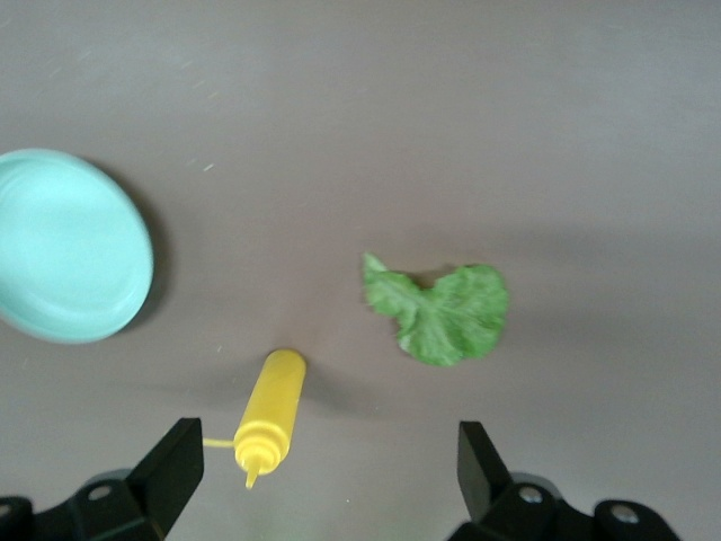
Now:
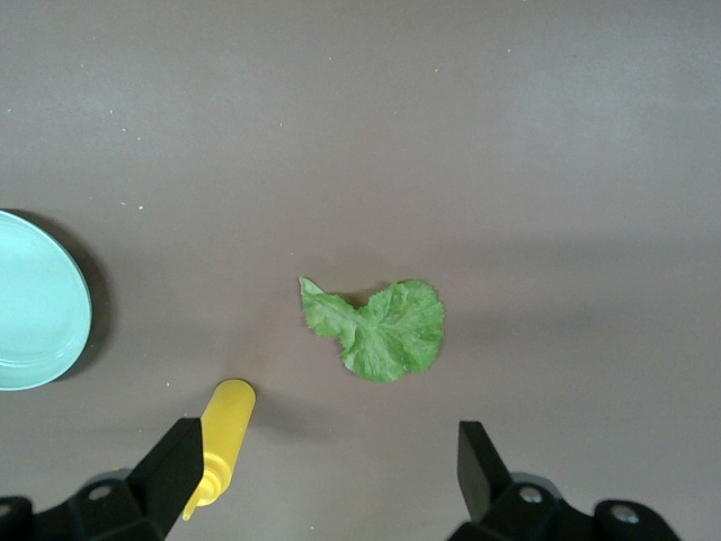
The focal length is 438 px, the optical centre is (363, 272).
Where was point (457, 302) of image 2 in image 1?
[523, 292]
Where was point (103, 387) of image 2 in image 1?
[156, 344]
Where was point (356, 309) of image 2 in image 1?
[421, 290]
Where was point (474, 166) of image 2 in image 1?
[561, 151]
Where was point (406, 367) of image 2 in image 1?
[462, 353]
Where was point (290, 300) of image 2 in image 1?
[351, 274]
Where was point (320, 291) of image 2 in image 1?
[384, 268]
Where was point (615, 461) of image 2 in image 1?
[664, 468]
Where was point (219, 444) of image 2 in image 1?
[276, 414]
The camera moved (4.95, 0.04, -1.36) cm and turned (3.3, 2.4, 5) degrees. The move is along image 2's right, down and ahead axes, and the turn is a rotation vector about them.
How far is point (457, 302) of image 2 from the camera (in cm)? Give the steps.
Match in image 1: (523, 292)
Lens distortion: small
With the camera's turn undone = (523, 292) rotated by (-3.3, -2.4, -5) degrees = (505, 304)
Disparity in x = 505 - 457 = 48 px
Pixels from centre = 505 - 363 = 142 px
Depth = (focal length * move right - pixels from centre * move ahead) / disparity = (438 * 4.95 - 142 * (-1.36)) / 48 = (2168.1 - (-193.12)) / 48 = 2361.22 / 48 = 49.2 cm
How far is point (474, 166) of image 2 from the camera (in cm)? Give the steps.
Match in image 1: (561, 151)
Lens distortion: small
With the camera's turn undone = (561, 151) rotated by (-3.3, -2.4, -5) degrees = (527, 164)
Disparity in x = 527 - 474 = 53 px
Pixels from centre = 527 - 363 = 164 px
Depth = (focal length * move right - pixels from centre * move ahead) / disparity = (438 * 4.95 - 164 * (-1.36)) / 53 = (2168.1 - (-223.04)) / 53 = 2391.14 / 53 = 45.1 cm
